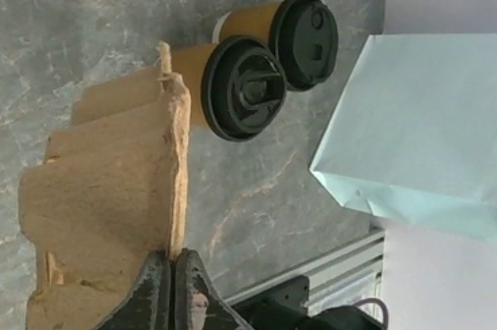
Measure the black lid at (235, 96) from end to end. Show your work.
Physical size: about 8.1 cm
Opposite edges: (213, 130), (267, 50)
Size in the image = sqrt((267 - 213)^2 + (130 - 50)^2) = 97 px
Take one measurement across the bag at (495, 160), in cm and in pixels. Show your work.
Physical size: about 23.8 cm
Opposite edges: (495, 34), (495, 242)
Size in the image = 242 - 34 = 208 px
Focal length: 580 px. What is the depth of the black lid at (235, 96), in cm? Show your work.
Distance = focal length * physical size / size in the image = 580 * 8.1 / 97 = 48.4 cm
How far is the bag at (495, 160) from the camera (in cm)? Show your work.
Distance = focal length * physical size / size in the image = 580 * 23.8 / 208 = 66.4 cm
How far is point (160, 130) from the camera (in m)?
0.157
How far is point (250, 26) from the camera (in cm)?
53.4
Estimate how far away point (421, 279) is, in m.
0.879
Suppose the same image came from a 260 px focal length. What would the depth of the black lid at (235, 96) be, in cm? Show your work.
Distance = focal length * physical size / size in the image = 260 * 8.1 / 97 = 21.7 cm
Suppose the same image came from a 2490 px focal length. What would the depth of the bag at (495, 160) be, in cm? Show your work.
Distance = focal length * physical size / size in the image = 2490 * 23.8 / 208 = 284.9 cm
